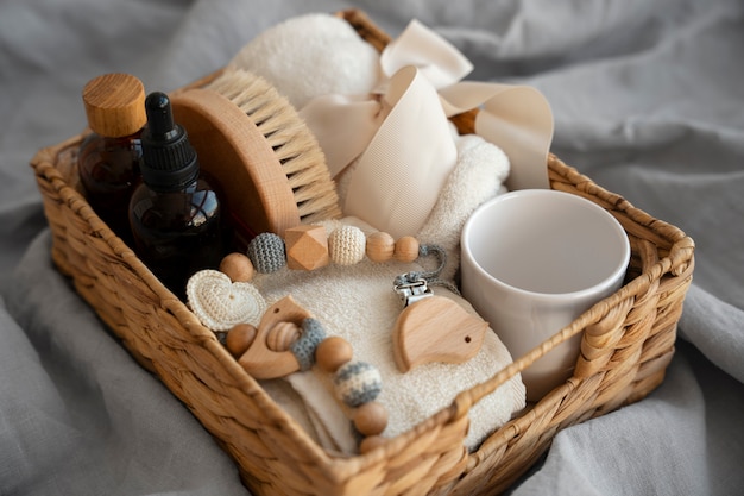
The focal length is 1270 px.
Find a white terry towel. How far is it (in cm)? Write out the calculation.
Position in the image: (378, 314)
Edges: (340, 450), (480, 138)
Size in the image = √((480 − 340)² + (450 − 138)²) = 342 px
Actual size ≈ 16.2 cm
Depth = focal length × actual size ÷ size in the image = 1270 × 16.2 ÷ 342 = 60.2 cm
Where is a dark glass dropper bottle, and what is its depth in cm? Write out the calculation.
Position in the image: (175, 203)
Edges: (158, 92), (184, 294)
Size in the image = √((184 − 158)² + (294 − 92)²) = 204 px
Actual size ≈ 9.9 cm
Depth = focal length × actual size ÷ size in the image = 1270 × 9.9 ÷ 204 = 61.6 cm
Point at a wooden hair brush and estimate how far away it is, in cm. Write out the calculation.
Position in the image: (257, 154)
Edges: (203, 86), (313, 221)
Size in the image = √((313 − 203)² + (221 − 86)²) = 174 px
Actual size ≈ 9.0 cm
Depth = focal length × actual size ÷ size in the image = 1270 × 9.0 ÷ 174 = 65.7 cm
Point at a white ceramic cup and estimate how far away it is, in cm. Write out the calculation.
Position in the image: (540, 272)
Edges: (530, 399), (547, 189)
Size in the image = √((547 − 530)² + (399 − 189)²) = 211 px
Actual size ≈ 10.8 cm
Depth = focal length × actual size ÷ size in the image = 1270 × 10.8 ÷ 211 = 65.0 cm
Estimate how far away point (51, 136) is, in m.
0.871
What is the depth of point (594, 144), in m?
0.821
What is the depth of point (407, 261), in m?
0.637
